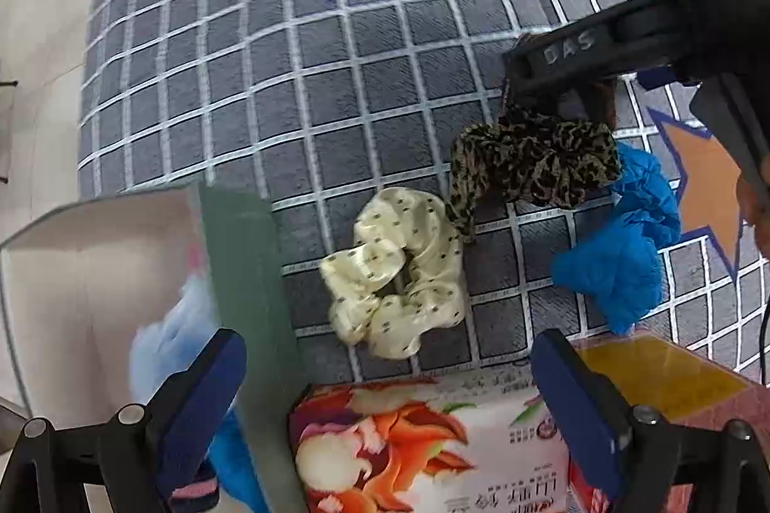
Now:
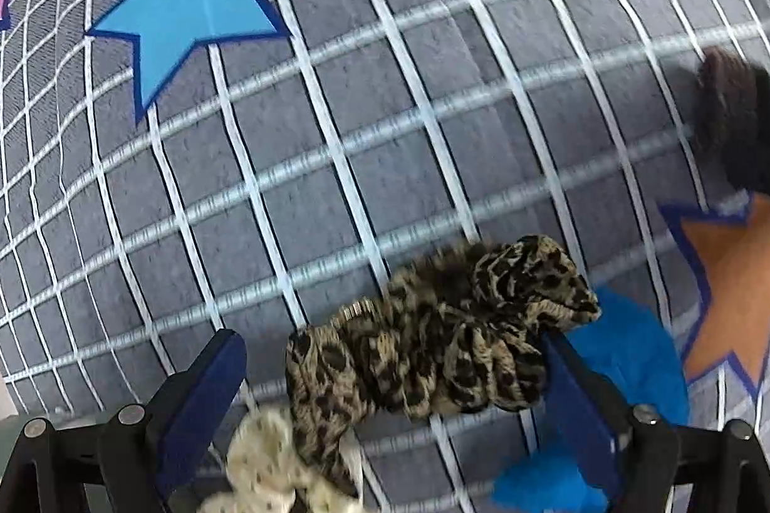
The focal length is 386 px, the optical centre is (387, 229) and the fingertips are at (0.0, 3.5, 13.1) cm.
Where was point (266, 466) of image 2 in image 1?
[393, 222]
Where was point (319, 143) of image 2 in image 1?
[455, 35]
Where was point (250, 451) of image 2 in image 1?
[382, 209]
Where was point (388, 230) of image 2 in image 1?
[494, 87]
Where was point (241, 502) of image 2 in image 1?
[367, 249]
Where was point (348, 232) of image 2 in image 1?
[469, 84]
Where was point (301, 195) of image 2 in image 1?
[441, 60]
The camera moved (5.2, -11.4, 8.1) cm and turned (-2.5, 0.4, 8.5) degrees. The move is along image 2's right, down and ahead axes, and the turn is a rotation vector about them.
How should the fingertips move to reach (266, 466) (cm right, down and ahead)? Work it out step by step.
Match in image 1: (393, 222)
Lens distortion: too large to triangulate
Estimated depth ≈ 13.5 cm
Right of the camera ≈ -5.1 cm
Down from the camera ≈ 10.0 cm
From the fingertips = (right, down, depth) − fingertips = (-5.1, 10.0, 13.5) − (0.0, 3.5, 13.1) = (-5.1, 6.5, 0.4) cm
Would the fingertips close on that exact spot? no
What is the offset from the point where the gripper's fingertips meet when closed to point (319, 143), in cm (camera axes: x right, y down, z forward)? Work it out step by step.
Match in image 1: (455, 35)
Lens distortion: too large to triangulate
Estimated depth ≈ 14.9 cm
Right of the camera = (x − centre x) × depth ÷ focal length = (319 − 387) × 14.9 ÷ 386 = -2.6 cm
Down from the camera = (y − centre y) × depth ÷ focal length = (143 − 229) × 14.9 ÷ 386 = -3.3 cm
From the fingertips = (right, down, depth) − fingertips = (-2.6, -3.3, 14.9) − (0.0, 3.5, 13.1) = (-2.6, -6.8, 1.8) cm
Would the fingertips close on that exact spot? no
